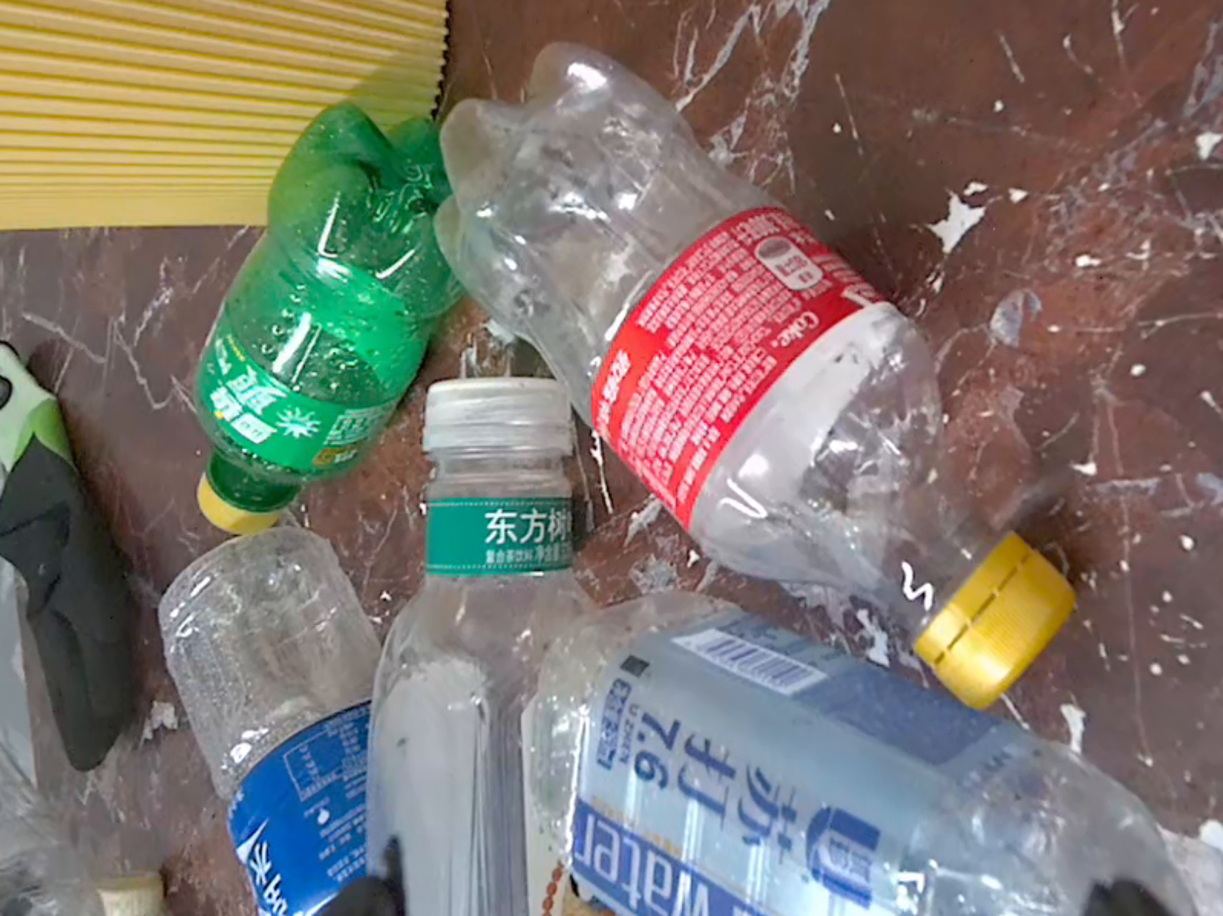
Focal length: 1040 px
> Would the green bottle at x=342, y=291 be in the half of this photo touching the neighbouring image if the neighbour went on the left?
yes
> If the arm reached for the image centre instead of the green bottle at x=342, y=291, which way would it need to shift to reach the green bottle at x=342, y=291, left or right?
left
